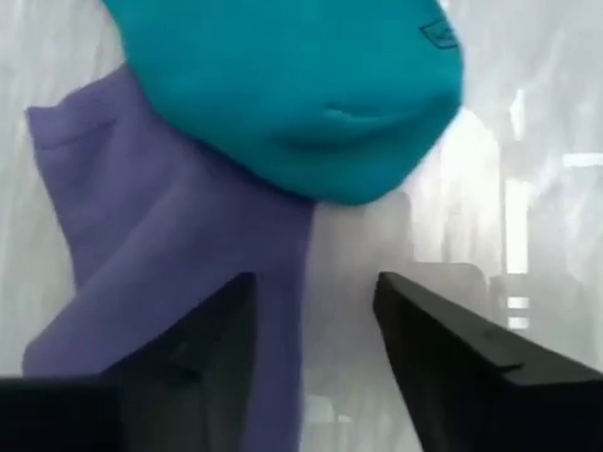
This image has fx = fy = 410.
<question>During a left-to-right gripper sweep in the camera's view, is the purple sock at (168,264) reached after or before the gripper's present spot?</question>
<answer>before</answer>
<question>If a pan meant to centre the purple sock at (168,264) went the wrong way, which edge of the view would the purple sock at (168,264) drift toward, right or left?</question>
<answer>left</answer>
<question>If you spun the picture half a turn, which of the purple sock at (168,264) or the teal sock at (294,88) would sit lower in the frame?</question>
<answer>the teal sock</answer>
